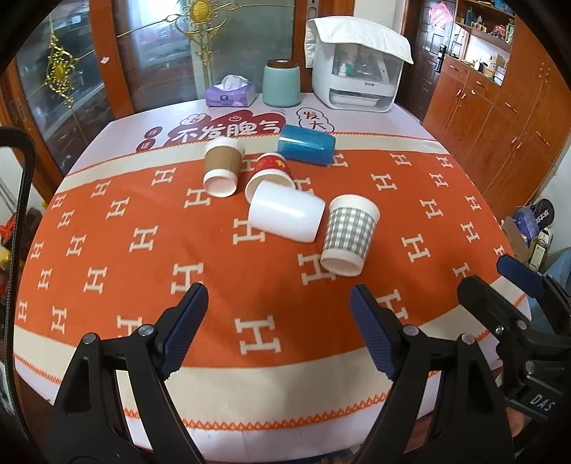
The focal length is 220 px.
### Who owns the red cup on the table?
I can't tell from the photo who owns it.

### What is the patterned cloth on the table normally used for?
Covering and protecting the table

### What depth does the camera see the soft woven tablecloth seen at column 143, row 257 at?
roughly 284 mm

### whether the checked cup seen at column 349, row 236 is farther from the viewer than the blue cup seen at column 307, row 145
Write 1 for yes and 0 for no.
0

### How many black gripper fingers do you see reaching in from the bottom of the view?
Two

